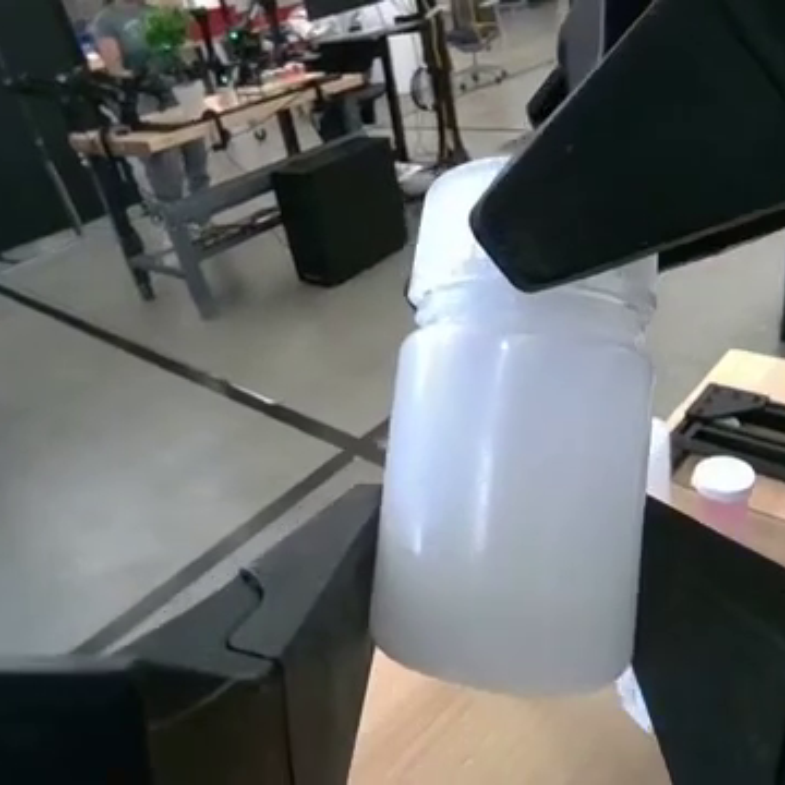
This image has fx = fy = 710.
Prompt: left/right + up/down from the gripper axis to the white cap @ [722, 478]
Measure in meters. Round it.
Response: right 0.12; down 0.09

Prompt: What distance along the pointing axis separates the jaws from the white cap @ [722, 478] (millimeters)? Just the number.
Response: 200

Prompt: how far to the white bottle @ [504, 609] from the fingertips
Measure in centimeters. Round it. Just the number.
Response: 3

